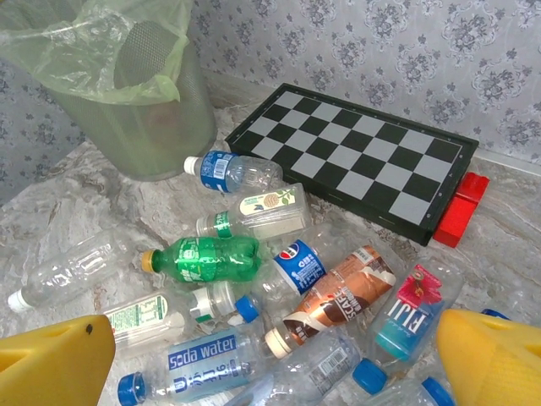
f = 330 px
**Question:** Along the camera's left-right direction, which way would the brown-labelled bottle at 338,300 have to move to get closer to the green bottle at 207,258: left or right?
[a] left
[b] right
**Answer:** [a]

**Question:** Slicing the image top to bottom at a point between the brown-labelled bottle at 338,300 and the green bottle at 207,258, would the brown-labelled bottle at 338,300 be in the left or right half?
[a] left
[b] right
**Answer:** [b]

